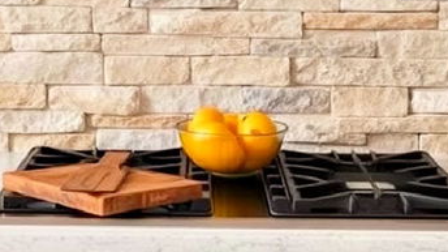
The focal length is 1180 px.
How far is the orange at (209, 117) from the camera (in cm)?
216.6
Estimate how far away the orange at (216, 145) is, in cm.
212.9
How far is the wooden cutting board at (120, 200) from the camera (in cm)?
194.2
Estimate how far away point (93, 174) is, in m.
1.996
